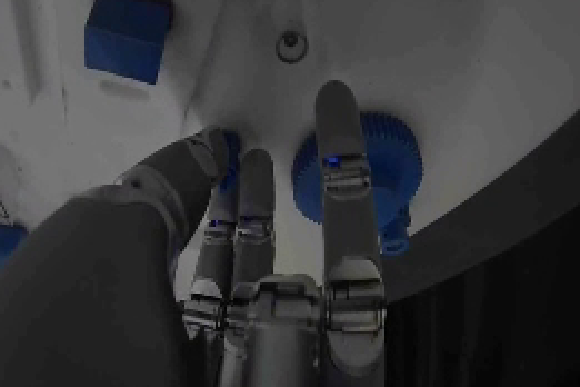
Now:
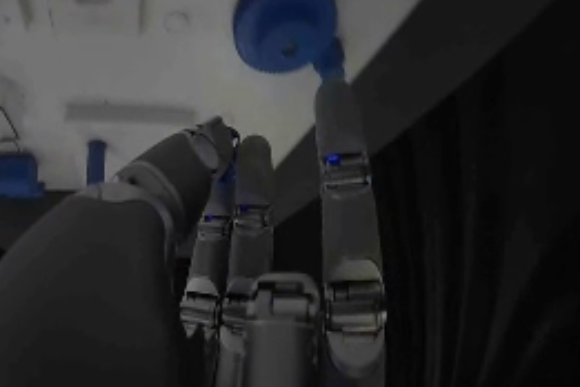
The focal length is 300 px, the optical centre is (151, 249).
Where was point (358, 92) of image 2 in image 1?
[404, 248]
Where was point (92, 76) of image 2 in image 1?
[106, 175]
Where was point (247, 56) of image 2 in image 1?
[306, 208]
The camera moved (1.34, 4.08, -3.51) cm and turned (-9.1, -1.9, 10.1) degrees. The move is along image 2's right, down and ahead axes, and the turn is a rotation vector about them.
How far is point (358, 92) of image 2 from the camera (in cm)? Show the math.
Match in image 1: (404, 248)
Lens distortion: too large to triangulate
Depth by eye ≈ 18.7 cm
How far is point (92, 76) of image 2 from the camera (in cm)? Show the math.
Match in image 1: (106, 175)
Lens distortion: too large to triangulate
Depth by eye ≈ 18.8 cm
